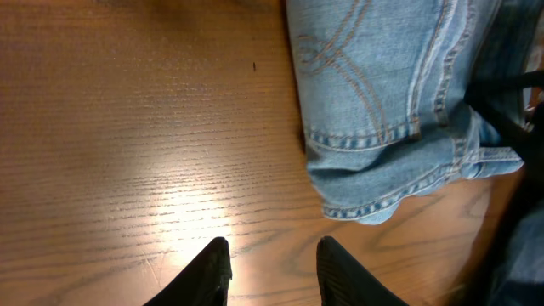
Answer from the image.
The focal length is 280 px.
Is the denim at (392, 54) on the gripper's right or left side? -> right
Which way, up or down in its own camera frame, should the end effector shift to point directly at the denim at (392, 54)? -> up
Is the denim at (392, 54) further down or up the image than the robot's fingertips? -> up
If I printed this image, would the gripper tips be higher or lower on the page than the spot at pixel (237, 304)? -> higher
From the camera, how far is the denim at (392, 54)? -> about 7.2 inches
